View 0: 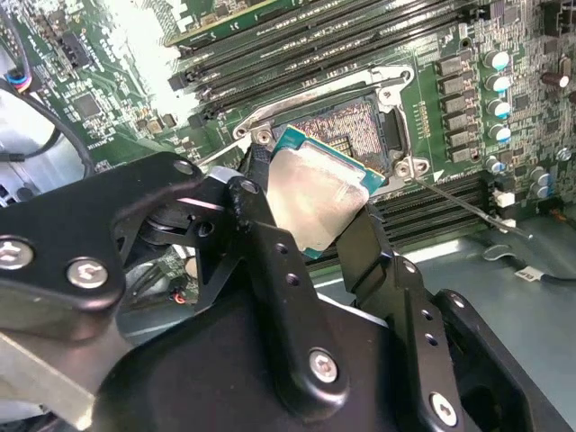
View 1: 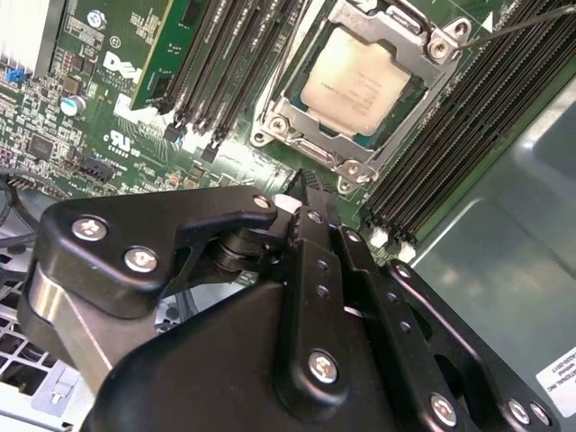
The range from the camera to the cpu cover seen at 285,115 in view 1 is 0.179 meters.
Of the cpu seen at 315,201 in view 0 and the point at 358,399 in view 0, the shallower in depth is the point at 358,399 in view 0.
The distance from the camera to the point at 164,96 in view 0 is 0.194 meters.
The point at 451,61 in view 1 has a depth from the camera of 0.170 meters.
